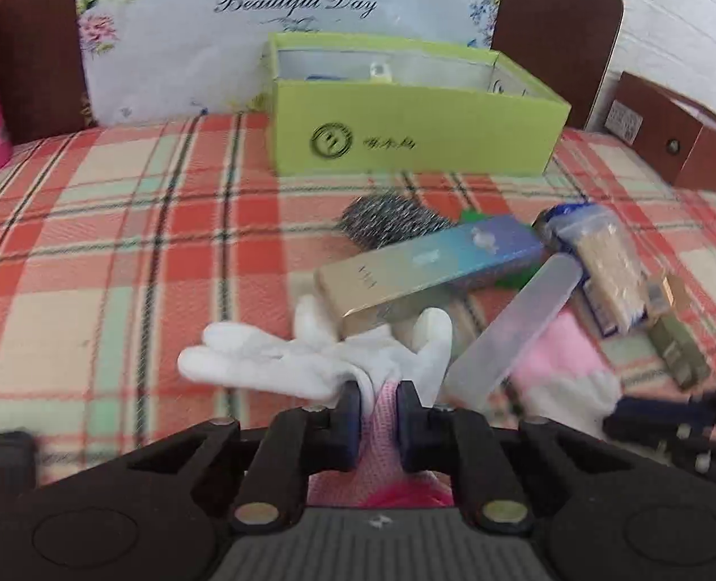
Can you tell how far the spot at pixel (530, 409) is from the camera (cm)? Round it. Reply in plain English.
The spot at pixel (530, 409) sits about 22 centimetres away.

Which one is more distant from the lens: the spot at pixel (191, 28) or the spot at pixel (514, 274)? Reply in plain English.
My answer is the spot at pixel (191, 28).

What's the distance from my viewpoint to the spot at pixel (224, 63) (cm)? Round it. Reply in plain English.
It's about 40 centimetres away.

